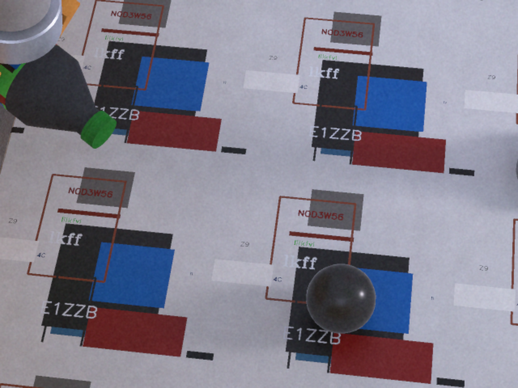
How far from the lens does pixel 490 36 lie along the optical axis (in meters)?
1.48

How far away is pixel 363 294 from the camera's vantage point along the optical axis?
1242 mm

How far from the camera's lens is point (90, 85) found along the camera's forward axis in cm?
145.2

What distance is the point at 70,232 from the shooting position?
1352mm

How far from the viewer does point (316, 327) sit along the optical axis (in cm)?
128.9

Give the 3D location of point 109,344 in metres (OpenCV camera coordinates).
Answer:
(-0.145, 0.146, 1.284)

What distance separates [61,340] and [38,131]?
25.3cm

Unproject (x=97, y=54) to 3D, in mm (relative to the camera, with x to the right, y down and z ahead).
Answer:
(-180, -155, 1475)

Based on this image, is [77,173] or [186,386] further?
[77,173]

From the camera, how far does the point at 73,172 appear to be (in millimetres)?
1391

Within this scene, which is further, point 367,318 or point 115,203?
point 115,203

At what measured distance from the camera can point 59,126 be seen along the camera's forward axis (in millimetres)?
1102

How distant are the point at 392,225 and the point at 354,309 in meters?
0.14

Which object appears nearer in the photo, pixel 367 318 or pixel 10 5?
pixel 10 5

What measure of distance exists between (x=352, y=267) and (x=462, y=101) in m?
0.28

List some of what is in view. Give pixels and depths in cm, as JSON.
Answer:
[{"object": "ball", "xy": [341, 298], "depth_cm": 123.5}]

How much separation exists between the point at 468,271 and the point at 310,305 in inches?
6.89

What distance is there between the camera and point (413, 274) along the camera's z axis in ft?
4.33
